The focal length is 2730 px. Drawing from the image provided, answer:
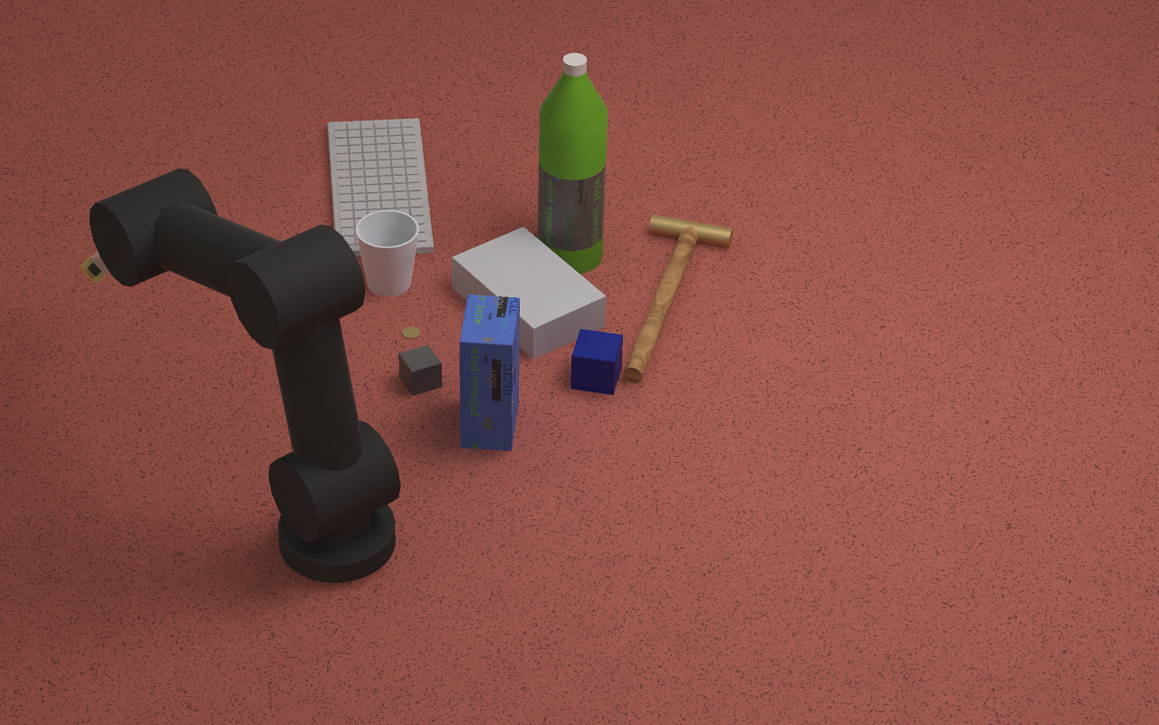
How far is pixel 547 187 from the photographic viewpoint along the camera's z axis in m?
3.550

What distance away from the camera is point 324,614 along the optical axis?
3127 millimetres

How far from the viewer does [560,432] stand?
3.380 m

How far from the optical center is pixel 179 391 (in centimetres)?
342.4

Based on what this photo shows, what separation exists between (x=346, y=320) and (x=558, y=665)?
67.2 centimetres

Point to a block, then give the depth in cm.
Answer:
(597, 362), 340.7 cm

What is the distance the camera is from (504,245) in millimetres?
3586

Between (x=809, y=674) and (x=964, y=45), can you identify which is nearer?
(x=809, y=674)

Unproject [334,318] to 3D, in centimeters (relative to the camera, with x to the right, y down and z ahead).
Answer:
(-27.1, -4.9, 302.9)

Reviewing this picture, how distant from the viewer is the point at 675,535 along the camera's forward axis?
324.2 centimetres

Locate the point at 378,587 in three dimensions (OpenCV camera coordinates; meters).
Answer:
(-0.233, 0.260, 3.163)

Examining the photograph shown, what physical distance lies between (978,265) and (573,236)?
1.798 ft

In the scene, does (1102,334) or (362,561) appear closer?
(362,561)

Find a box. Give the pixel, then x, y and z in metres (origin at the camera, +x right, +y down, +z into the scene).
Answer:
(537, 285), at (-0.054, -0.099, 3.520)

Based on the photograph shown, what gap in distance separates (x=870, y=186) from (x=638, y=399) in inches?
22.41

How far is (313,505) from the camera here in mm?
3086

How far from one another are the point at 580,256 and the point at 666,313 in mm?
151

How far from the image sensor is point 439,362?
3416mm

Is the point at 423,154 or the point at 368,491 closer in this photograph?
the point at 368,491
